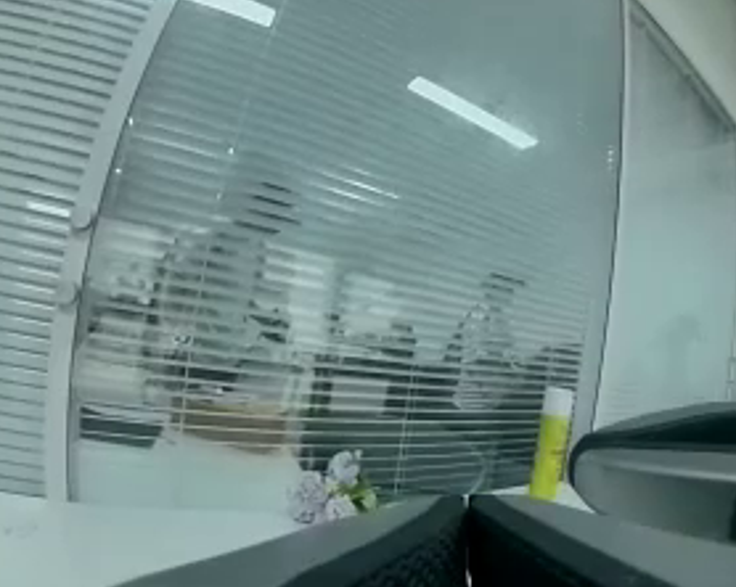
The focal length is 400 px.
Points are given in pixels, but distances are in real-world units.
**Question:** Distance, pixel column 281, row 376 to pixel column 647, row 456?
**Answer:** 55.8 cm

**Question:** Please report the distance between the lens and pixel column 604, row 244.
**Answer:** 91.3 cm

**Question:** Compute the norm of the vector from pixel column 649, row 93 to pixel column 604, row 244.
**Answer:** 64.7 cm

